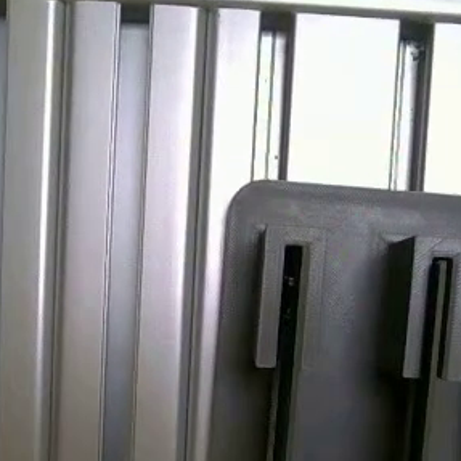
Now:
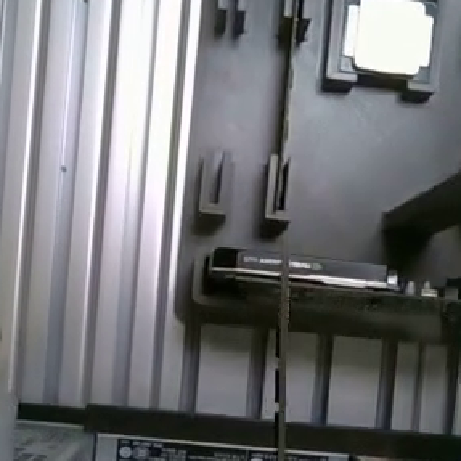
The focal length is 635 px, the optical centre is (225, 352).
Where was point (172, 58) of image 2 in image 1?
[167, 410]
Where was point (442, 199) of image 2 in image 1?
out of view
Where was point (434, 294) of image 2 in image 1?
out of view
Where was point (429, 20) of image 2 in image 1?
out of view
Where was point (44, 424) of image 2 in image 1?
out of view
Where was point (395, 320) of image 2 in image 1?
out of view
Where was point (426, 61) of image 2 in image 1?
out of view
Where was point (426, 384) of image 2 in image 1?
out of view
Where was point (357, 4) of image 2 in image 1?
out of view
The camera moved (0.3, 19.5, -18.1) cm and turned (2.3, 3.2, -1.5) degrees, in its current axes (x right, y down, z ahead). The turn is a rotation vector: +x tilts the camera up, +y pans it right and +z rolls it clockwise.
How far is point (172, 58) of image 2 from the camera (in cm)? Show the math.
Same point in image 1: (167, 410)
Lens distortion: small
Without the rotation = (167, 410) rotated by (-2.3, -3.2, 1.5) degrees = (129, 434)
Shift in y = 434 - 58 = 376 px
Pixels from centre = 434 - 352 = 82 px
Depth = (focal length * move down - pixels from centre * move ahead) / shift = (635 * 19.5 - 82 * (-18.1)) / 376 = (12382.5 - (-1484.2)) / 376 = 13866.7 / 376 = 36.9 cm
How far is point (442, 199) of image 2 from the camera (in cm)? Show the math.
Same point in image 1: out of view, so can't triangulate
Depth by eye ≈ 28.1 cm
